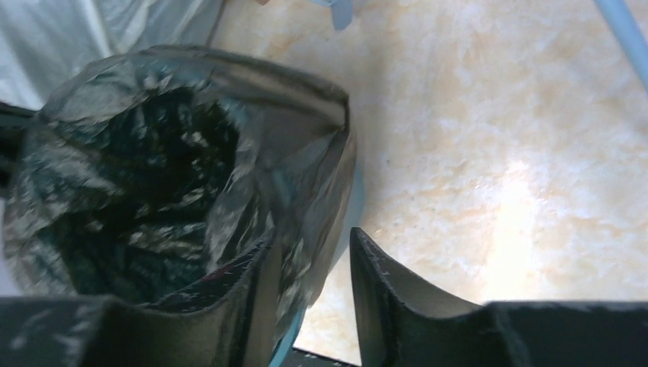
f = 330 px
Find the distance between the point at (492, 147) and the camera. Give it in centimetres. 38.7
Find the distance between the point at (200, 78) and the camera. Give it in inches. 7.3
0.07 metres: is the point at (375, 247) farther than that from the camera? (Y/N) Y
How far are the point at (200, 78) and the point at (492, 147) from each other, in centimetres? 33.6
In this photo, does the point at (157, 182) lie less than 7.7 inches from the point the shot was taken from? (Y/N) N
